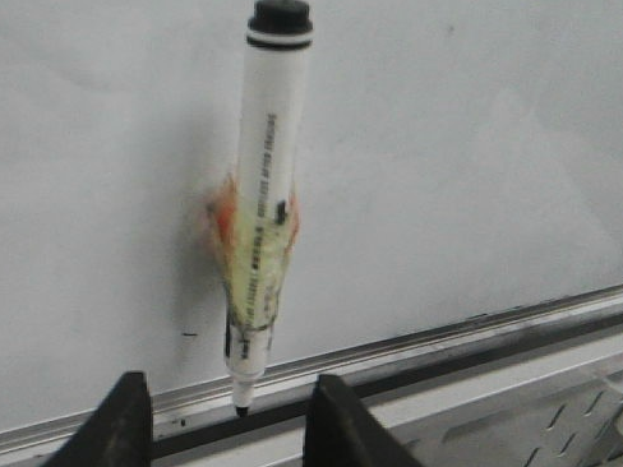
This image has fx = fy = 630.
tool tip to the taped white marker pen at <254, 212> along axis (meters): 0.06
